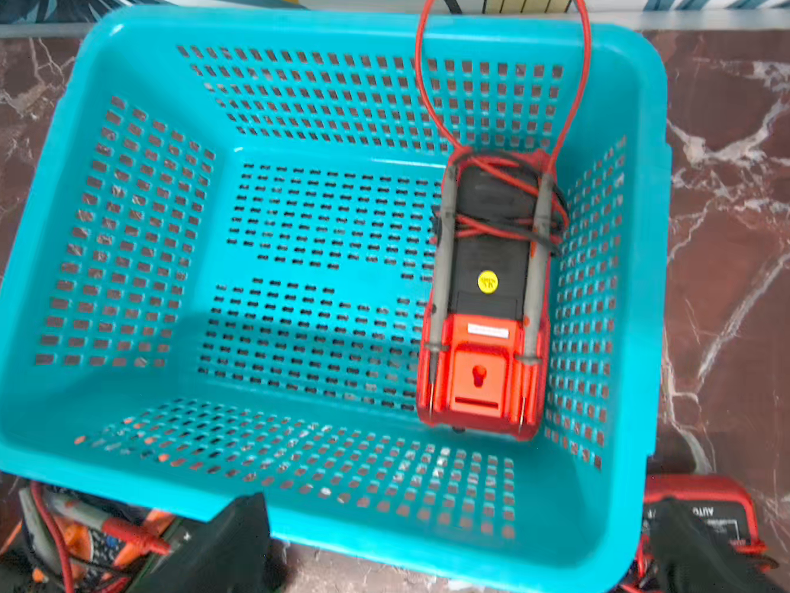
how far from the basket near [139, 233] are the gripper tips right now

30.2 cm.

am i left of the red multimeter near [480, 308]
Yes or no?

Yes.

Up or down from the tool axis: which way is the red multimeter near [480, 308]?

Down.

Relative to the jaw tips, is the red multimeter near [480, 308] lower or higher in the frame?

Higher.

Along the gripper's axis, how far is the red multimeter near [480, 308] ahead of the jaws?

15.5 cm.

